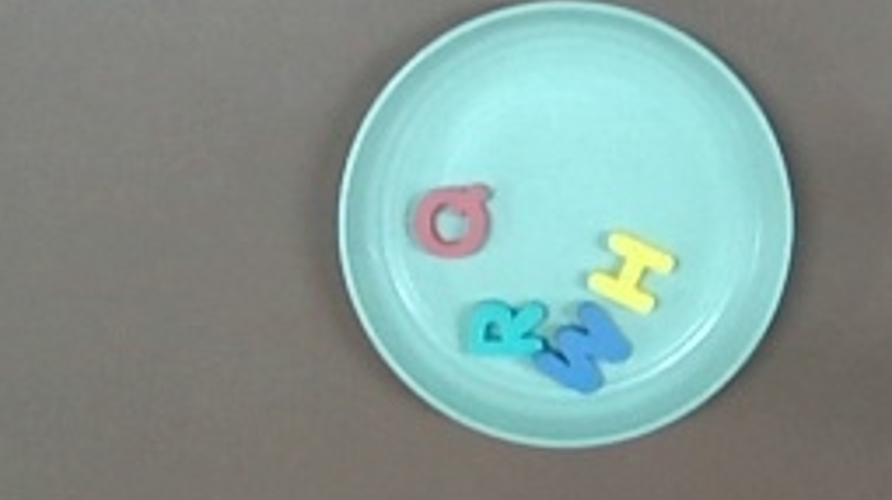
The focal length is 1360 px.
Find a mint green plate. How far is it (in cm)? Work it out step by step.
Pixel: (596, 117)
Edges: (341, 223), (792, 223)
Apparent span = 792 - 341 = 451 px
Physical span: about 19.9 cm
Depth = focal length * physical span / apparent span = 1360 * 19.9 / 451 = 60.0 cm
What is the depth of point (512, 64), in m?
0.604
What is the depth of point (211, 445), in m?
0.628
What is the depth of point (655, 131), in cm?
61.5
